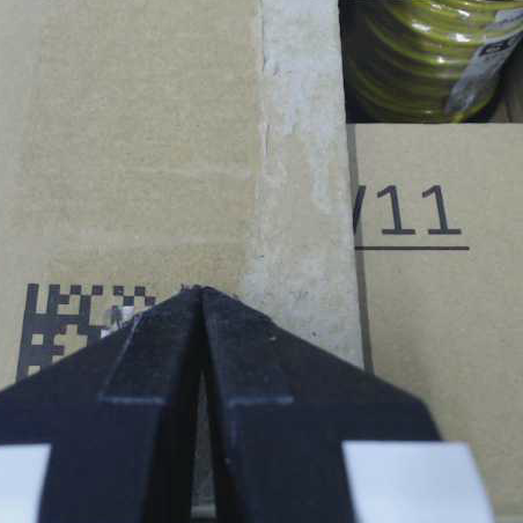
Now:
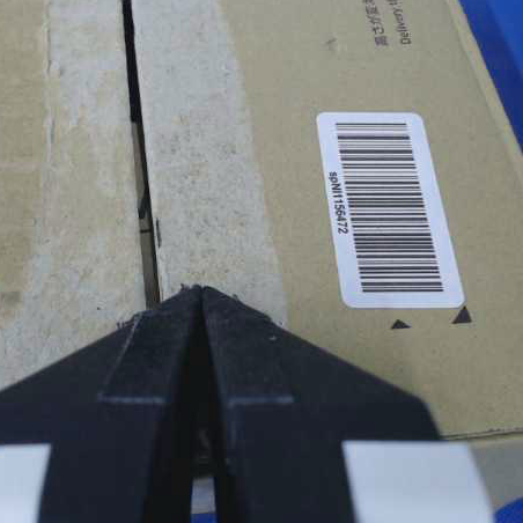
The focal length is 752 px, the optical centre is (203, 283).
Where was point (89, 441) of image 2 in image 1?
on the gripper
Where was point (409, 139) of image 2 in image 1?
out of view
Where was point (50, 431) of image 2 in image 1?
on the gripper
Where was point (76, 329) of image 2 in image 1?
hidden
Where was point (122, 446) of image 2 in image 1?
on the gripper
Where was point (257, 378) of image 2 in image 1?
on the gripper
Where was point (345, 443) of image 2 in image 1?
on the gripper
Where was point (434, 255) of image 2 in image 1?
out of view
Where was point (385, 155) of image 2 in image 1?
out of view
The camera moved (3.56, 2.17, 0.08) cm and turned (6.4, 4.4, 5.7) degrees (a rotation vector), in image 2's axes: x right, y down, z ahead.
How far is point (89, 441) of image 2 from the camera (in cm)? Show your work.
Same point in image 1: it moves with the camera, so can't triangulate
Estimated depth ≈ 8.7 cm
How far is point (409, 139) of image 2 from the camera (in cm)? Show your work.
Same point in image 1: out of view, so can't triangulate
Estimated depth ≈ 18.4 cm
